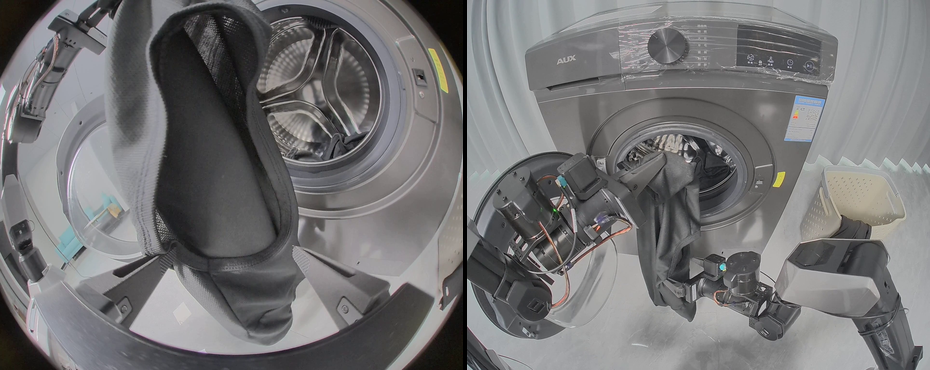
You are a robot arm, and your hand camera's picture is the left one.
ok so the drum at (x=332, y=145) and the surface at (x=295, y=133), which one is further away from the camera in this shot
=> the surface at (x=295, y=133)
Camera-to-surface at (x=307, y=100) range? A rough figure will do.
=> 34 centimeters
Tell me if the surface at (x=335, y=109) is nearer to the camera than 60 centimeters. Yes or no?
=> yes
